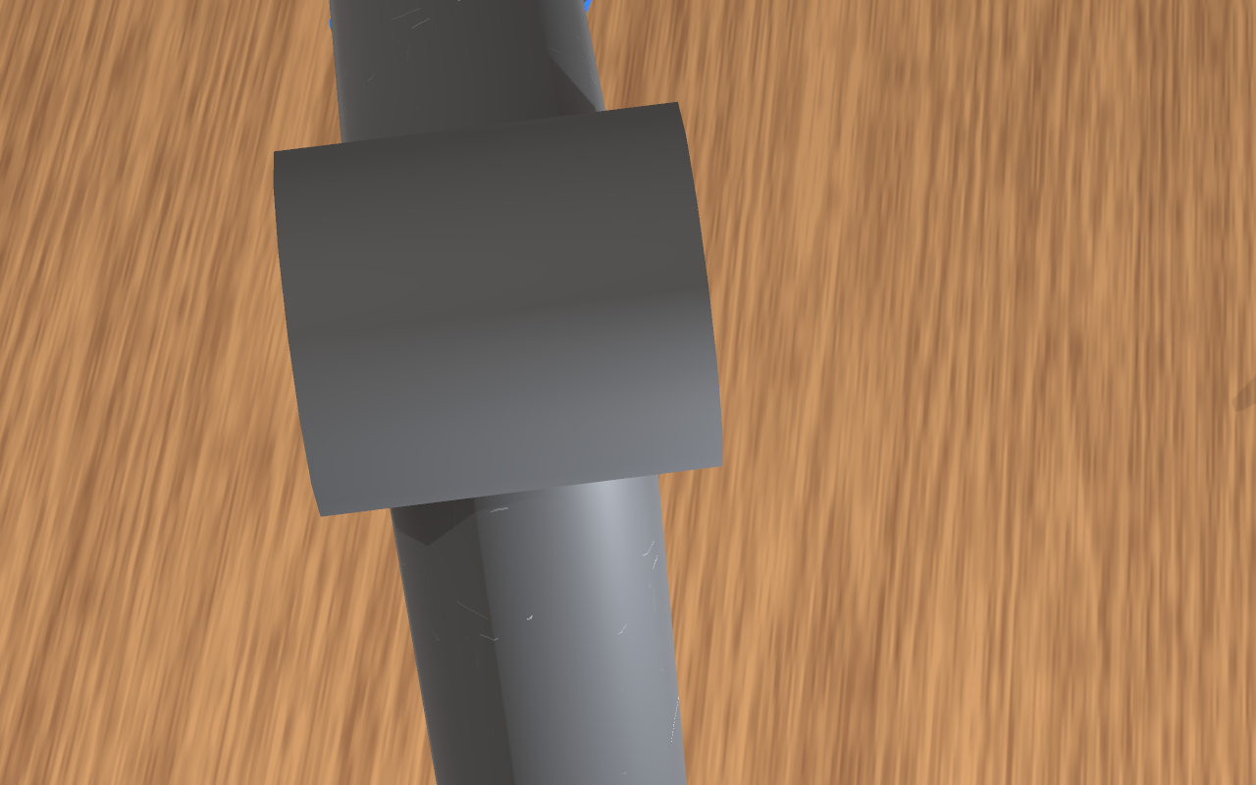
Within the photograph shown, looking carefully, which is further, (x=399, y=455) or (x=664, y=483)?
(x=664, y=483)

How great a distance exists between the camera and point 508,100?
39.69 inches

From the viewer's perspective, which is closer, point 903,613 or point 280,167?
point 280,167

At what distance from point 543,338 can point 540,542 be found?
8.2 centimetres

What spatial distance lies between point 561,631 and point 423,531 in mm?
52

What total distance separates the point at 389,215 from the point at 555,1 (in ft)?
0.50

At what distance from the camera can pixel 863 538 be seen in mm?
2301

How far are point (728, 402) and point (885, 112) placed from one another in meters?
0.28

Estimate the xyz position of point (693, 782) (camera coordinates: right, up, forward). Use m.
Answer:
(0.041, -0.243, 2.197)

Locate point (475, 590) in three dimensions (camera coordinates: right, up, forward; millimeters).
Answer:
(-44, -57, 1019)

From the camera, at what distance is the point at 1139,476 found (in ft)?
7.61

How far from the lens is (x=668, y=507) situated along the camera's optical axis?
91.49 inches

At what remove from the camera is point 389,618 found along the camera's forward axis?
228.3 centimetres

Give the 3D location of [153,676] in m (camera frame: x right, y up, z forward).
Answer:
(-0.304, -0.182, 2.266)

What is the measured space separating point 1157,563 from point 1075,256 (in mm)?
259

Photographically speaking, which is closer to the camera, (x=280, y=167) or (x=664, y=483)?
(x=280, y=167)

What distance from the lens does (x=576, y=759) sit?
1.07m

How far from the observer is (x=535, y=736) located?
1.06 meters

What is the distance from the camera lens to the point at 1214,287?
2410 millimetres

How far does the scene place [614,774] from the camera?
1.08 meters

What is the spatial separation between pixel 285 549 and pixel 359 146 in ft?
4.48
